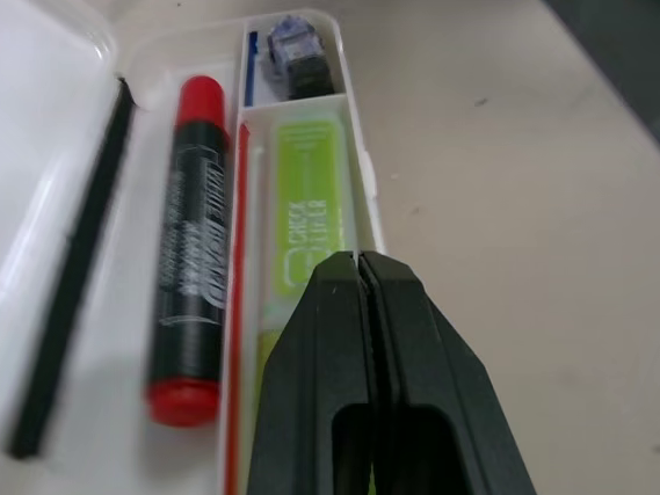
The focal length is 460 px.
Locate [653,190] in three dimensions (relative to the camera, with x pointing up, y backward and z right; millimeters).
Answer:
(17, -135, 97)

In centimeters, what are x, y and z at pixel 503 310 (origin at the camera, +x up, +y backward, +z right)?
(-1.6, -11.8, 4.5)

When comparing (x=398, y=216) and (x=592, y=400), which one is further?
(x=398, y=216)

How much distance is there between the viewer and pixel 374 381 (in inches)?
2.50

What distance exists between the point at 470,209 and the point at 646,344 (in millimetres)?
57

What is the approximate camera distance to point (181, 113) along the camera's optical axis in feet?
0.503

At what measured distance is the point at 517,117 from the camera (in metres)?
0.159

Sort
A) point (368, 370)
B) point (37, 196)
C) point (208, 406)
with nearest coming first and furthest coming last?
point (368, 370) < point (208, 406) < point (37, 196)

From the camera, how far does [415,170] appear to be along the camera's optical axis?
0.493ft

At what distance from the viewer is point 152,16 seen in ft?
0.788

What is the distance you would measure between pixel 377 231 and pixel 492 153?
5.4 cm

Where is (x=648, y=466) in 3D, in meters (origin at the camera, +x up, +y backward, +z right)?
(-0.047, -0.096, 0.068)

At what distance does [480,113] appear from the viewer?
0.163 metres

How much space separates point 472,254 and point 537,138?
0.054 m

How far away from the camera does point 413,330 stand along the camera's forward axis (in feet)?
0.223

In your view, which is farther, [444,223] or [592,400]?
[444,223]

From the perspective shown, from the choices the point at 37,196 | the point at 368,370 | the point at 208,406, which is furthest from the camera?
the point at 37,196

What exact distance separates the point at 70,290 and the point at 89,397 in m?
0.031

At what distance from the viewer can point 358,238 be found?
0.128 metres

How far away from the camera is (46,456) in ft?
0.359

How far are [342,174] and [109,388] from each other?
85 mm
